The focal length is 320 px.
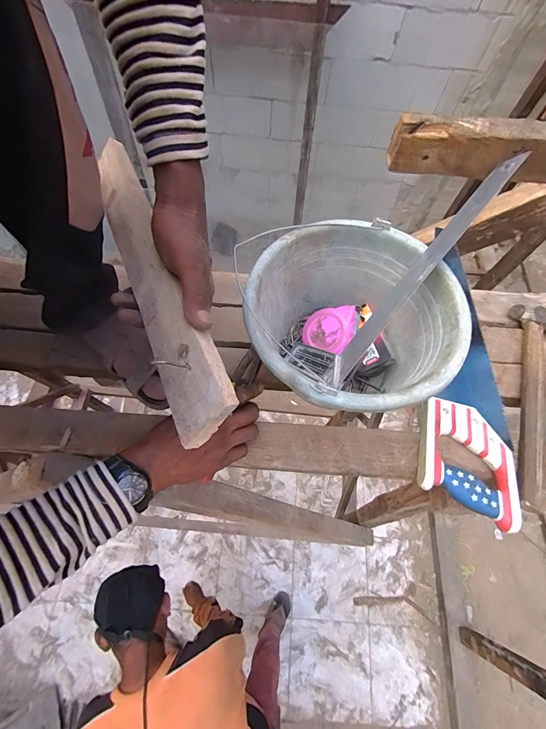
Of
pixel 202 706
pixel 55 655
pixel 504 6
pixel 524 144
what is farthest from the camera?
pixel 55 655

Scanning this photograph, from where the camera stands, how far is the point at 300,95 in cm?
153.1

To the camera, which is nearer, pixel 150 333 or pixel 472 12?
pixel 150 333

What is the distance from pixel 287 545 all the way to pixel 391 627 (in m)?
0.611

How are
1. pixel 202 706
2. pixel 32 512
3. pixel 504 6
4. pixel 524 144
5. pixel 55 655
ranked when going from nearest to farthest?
1. pixel 32 512
2. pixel 524 144
3. pixel 202 706
4. pixel 504 6
5. pixel 55 655

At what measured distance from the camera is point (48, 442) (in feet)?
1.404

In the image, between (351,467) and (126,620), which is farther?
(126,620)

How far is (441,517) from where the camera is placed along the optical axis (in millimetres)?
1667

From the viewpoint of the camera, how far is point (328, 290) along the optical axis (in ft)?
1.570

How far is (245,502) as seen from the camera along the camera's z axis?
56.6cm

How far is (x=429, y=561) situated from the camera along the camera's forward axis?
167.0 centimetres

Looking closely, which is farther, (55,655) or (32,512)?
(55,655)

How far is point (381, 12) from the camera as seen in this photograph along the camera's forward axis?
1303 millimetres

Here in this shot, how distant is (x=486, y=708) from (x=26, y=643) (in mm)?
2057

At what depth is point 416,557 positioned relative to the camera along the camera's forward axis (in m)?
1.682

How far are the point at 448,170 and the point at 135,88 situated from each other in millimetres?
360

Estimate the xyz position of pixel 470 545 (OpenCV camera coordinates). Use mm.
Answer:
(1063, 973, 1725)

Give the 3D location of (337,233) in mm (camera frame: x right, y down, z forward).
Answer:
(81, -165, 404)

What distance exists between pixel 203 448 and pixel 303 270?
0.262 m

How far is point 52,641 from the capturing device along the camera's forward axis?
1.466 m

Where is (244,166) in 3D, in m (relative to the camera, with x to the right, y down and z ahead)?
(-0.176, -1.214, 1.965)

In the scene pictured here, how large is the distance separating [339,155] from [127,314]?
207.4cm

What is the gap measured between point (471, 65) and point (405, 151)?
1.674 meters
